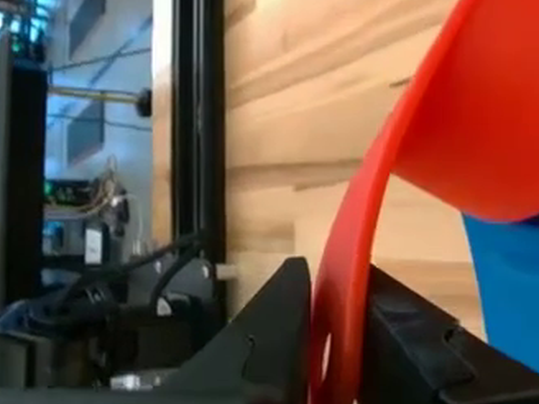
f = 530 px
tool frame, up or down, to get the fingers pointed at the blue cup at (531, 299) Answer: It's down in the gripper's frame.
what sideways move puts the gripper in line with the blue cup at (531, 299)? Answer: Approximately 5.8 centimeters right.
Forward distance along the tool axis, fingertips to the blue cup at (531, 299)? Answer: Looks like 2.9 centimeters.
